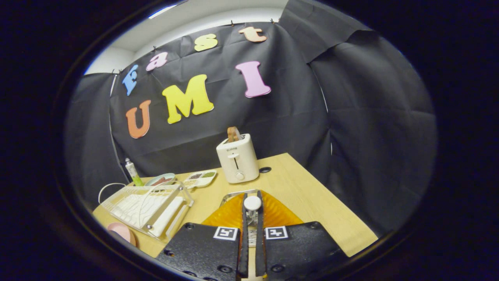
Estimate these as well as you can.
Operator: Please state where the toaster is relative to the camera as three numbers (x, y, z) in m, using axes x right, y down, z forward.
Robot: (-0.054, 0.030, 0.405)
